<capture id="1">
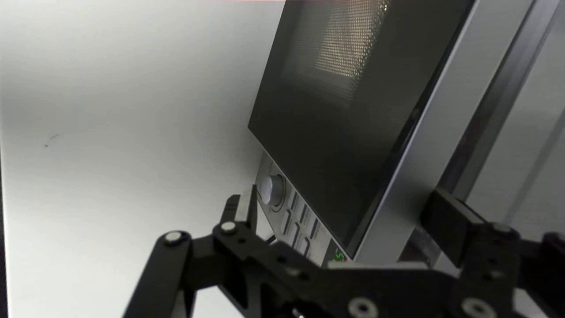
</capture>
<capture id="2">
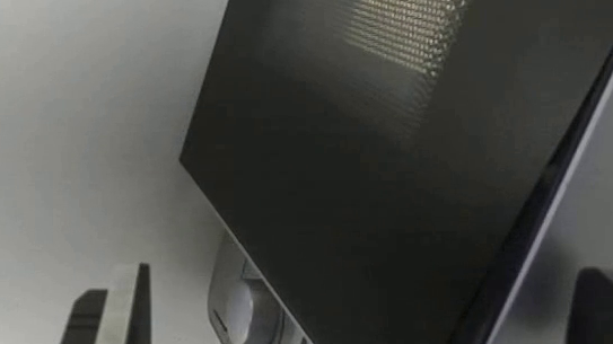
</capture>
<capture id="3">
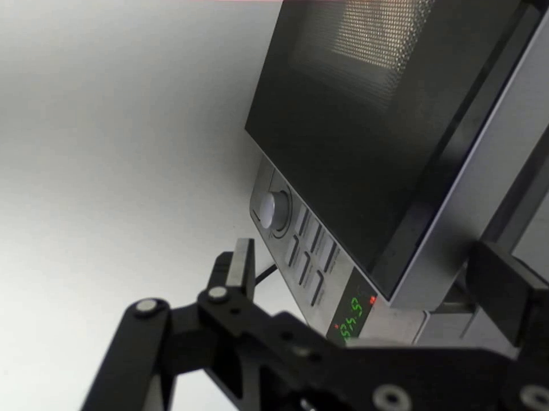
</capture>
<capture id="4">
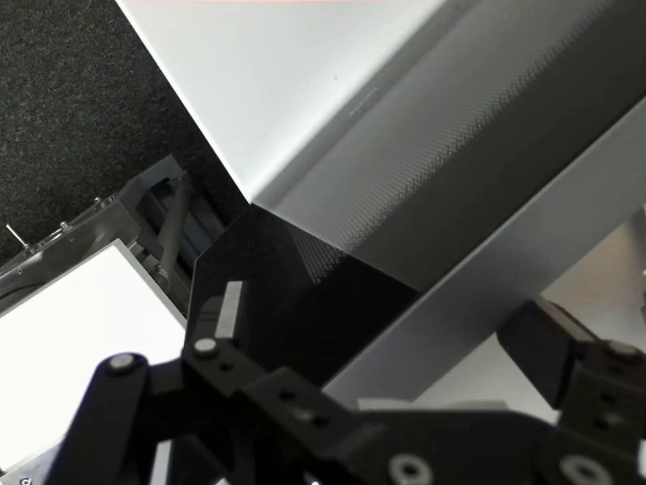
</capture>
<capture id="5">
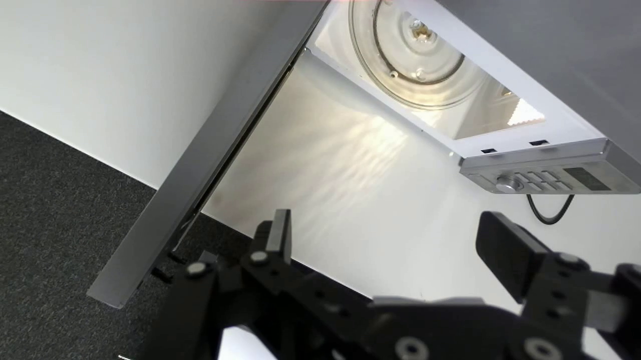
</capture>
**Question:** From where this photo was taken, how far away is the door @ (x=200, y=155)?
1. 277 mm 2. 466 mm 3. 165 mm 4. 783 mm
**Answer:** 1. 277 mm

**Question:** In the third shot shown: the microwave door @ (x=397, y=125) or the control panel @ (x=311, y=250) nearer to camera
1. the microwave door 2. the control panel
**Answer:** 1. the microwave door

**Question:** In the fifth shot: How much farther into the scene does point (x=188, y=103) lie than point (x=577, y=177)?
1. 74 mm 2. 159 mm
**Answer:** 1. 74 mm

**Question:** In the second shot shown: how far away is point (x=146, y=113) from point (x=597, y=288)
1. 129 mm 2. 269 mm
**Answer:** 2. 269 mm

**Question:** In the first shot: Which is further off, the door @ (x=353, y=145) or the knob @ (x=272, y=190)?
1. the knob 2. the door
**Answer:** 1. the knob

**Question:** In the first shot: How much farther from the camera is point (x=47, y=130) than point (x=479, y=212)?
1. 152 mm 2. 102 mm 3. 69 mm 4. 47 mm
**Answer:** 1. 152 mm

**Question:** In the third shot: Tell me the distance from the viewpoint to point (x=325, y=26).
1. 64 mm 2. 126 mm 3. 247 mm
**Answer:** 3. 247 mm

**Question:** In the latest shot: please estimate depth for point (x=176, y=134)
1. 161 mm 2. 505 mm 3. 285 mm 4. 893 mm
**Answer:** 2. 505 mm

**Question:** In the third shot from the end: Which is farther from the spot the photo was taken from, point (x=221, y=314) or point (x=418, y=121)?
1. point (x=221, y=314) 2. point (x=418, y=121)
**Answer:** 2. point (x=418, y=121)

